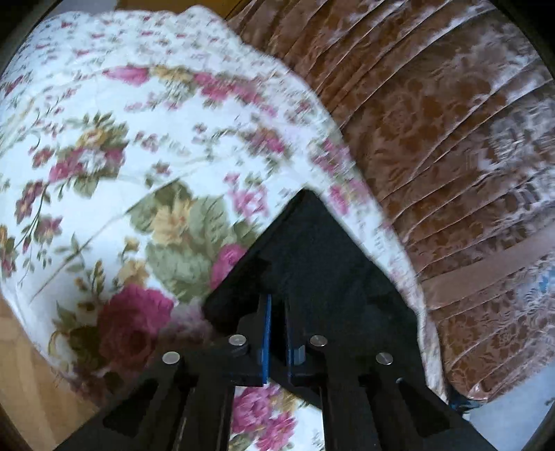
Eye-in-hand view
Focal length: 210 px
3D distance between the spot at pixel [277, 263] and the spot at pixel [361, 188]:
36.4 cm
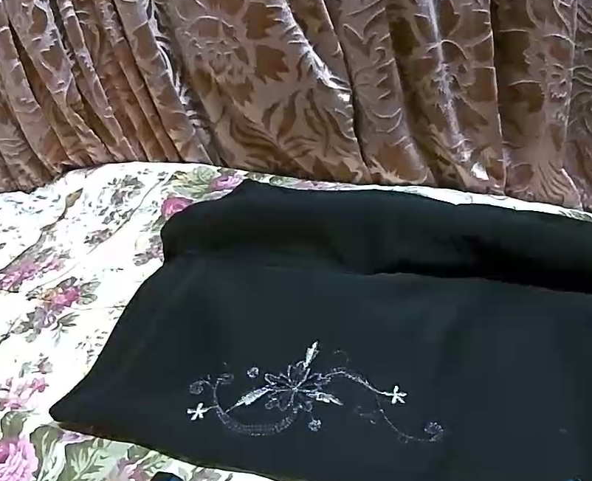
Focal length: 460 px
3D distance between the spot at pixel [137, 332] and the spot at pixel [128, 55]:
40.6 cm
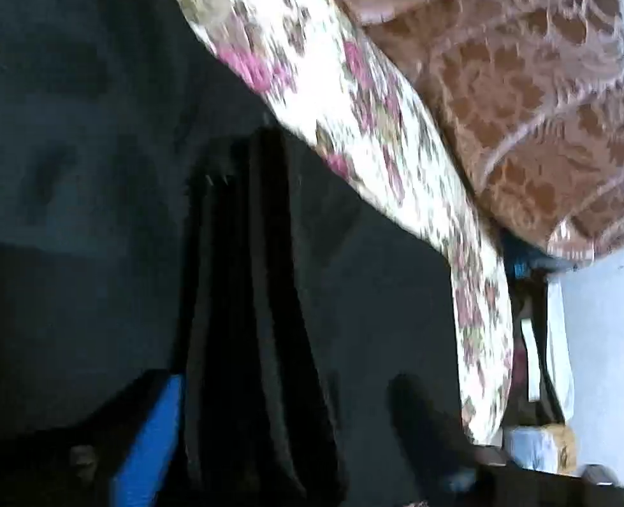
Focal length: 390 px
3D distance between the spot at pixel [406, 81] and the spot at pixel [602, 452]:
140.6 cm
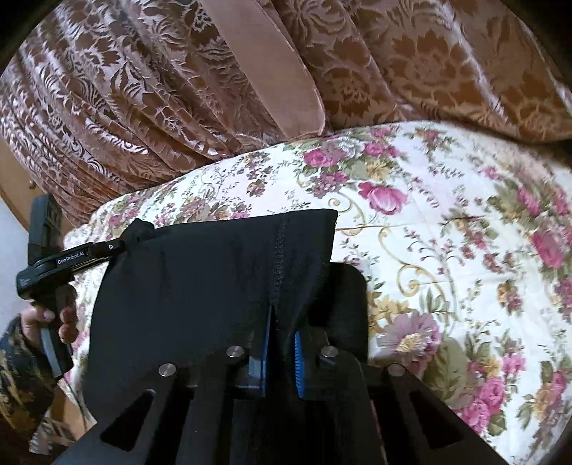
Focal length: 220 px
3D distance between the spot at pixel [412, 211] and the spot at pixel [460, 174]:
12.4 cm
